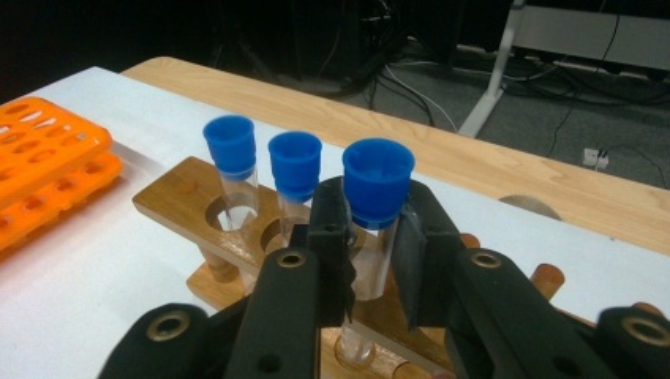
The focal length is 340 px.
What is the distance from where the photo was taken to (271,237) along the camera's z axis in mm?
135

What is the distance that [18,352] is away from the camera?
0.189 m

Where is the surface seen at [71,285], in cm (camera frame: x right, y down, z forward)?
(-16.9, 6.2, 21.9)

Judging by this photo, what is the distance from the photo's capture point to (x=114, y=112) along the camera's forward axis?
0.373 m

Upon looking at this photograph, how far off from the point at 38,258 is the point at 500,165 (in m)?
0.370

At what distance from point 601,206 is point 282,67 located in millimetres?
1398

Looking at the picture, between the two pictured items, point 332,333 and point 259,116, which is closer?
point 332,333

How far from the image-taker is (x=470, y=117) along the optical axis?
4.584ft

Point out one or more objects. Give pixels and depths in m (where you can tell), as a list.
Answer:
- clear blue-capped tube (378, 190)
- wooden rack (173, 201): 0.148 m

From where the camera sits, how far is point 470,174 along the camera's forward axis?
0.305 metres

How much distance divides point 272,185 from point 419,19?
173.2 cm

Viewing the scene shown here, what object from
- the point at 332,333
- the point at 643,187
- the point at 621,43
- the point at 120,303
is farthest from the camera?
the point at 621,43

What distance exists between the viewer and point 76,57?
0.989 m

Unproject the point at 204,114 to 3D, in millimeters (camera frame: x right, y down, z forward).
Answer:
(-138, -79, 364)

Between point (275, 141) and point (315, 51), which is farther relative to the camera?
point (315, 51)

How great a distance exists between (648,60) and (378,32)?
1041 mm

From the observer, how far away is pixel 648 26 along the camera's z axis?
1.119m

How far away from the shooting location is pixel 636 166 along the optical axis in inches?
46.51
